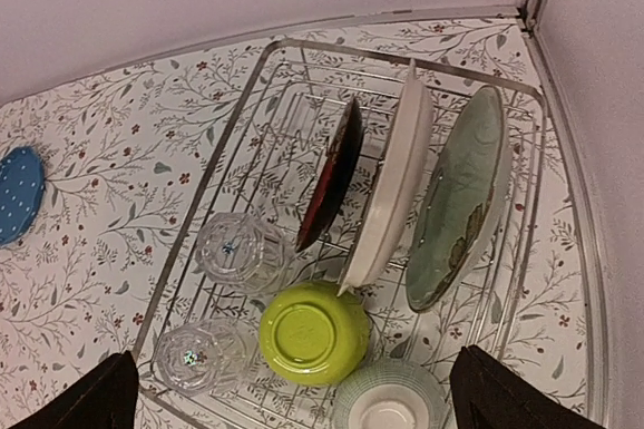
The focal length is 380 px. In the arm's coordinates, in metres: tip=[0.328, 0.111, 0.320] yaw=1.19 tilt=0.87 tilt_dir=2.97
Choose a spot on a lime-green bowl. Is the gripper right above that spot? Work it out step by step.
Lime-green bowl: pixel (313, 329)
Spot straight below the gripper: (364, 343)
Gap right in the picture ≈ -0.043 m
Gap up in the picture ≈ 0.016 m
Picture right, in the arm's axes = (cos(yaw), sin(yaw)) = (cos(1.19), sin(1.19)) = (0.372, 0.928)
Picture up, in the arm's axes = (-sin(yaw), cos(yaw)) = (-0.928, 0.372)
Move = gap right · picture right + gap up · picture up = -0.043 · (0.372, 0.928) + 0.016 · (-0.928, 0.372) = (-0.031, -0.034) m
Goal = tip + move = (0.328, 0.111) + (-0.031, -0.034) = (0.297, 0.077) m
Distance to move = √((-0.031)² + (-0.034)²) = 0.046 m
Lined up (within 0.02 m)? 0.046 ≥ 0.02, so no
